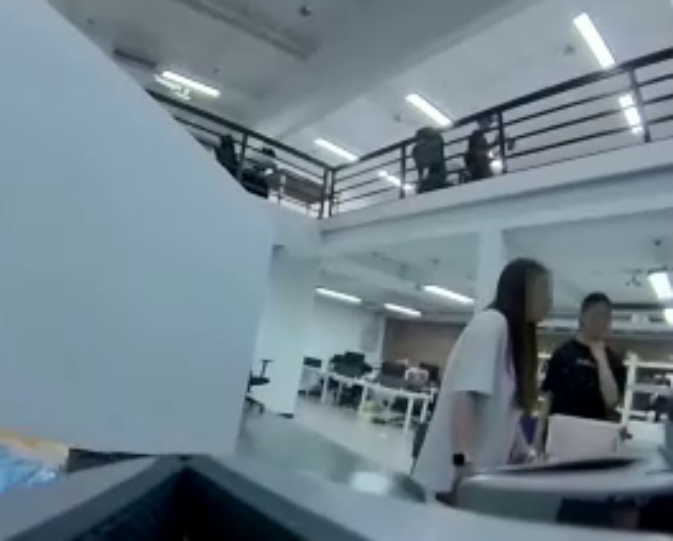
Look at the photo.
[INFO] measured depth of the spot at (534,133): 3.6m.
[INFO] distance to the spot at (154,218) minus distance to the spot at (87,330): 0.3m.
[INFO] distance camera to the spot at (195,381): 2.5m.
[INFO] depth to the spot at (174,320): 2.4m.
